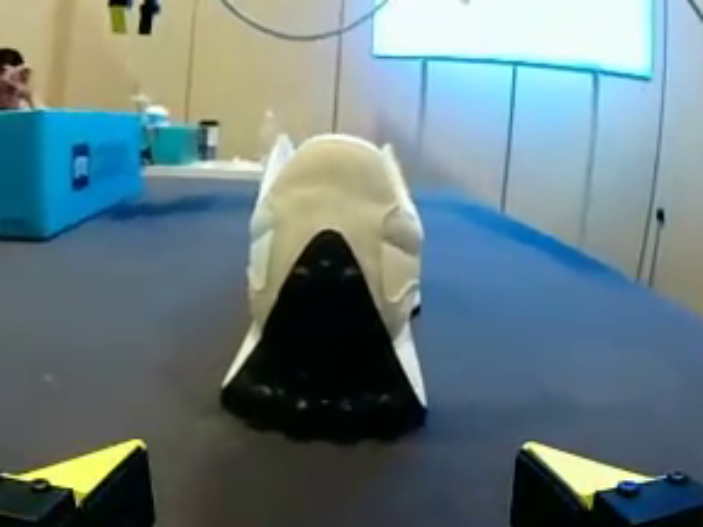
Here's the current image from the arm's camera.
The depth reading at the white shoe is twenty centimetres.
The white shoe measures seven centimetres across.
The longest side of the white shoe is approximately twelve centimetres.
